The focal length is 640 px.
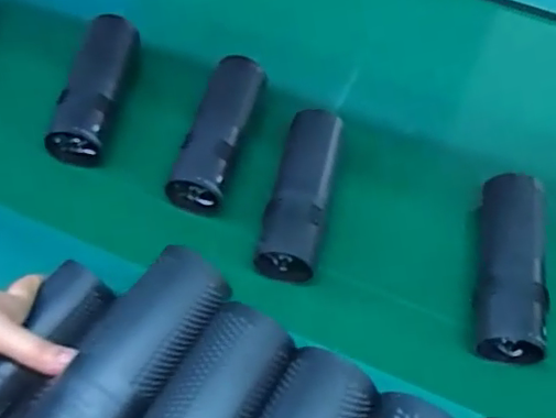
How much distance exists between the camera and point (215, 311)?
0.386 m

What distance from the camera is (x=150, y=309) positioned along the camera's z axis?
0.384 m

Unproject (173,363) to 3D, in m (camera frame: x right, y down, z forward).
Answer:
(-0.061, 0.090, 0.369)

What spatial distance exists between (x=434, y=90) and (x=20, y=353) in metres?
0.579

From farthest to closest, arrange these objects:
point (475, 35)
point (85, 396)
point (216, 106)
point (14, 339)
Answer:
point (475, 35) → point (216, 106) → point (14, 339) → point (85, 396)

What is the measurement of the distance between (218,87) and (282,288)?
8.27 inches

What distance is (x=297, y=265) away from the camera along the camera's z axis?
55.7 cm

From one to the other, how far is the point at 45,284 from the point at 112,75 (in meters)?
0.241

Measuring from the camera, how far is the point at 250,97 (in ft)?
2.072

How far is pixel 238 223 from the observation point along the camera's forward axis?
0.586 meters

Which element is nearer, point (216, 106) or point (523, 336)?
point (523, 336)

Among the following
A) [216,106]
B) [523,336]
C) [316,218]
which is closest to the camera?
[523,336]

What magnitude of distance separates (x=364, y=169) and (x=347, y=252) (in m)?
0.088

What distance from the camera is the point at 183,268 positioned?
1.302 feet

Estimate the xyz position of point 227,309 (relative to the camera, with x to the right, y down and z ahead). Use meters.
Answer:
(-0.031, 0.061, 0.385)

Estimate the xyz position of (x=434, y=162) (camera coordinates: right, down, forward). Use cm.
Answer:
(15.8, -4.7, 64.3)

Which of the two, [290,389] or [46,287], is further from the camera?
[46,287]

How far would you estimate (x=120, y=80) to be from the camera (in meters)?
0.674

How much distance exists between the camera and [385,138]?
63.7 cm

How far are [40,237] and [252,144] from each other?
0.759 ft

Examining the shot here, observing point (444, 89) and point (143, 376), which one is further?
point (444, 89)

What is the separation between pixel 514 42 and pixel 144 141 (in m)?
0.465

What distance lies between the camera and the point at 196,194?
1.924ft
